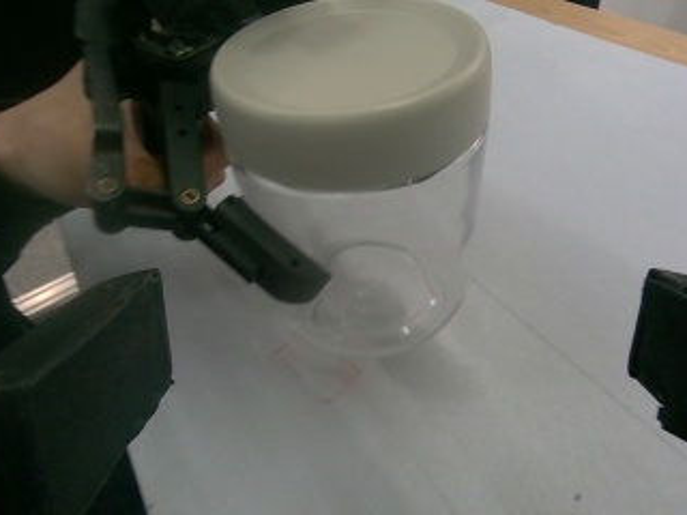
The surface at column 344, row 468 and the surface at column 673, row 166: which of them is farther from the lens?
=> the surface at column 673, row 166
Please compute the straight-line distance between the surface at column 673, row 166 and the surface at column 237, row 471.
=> 329 mm
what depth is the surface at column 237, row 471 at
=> 216 mm
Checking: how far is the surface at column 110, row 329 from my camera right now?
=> 71 mm
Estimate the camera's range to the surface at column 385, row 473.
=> 206 mm
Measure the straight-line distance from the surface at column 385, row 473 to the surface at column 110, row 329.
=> 168 mm
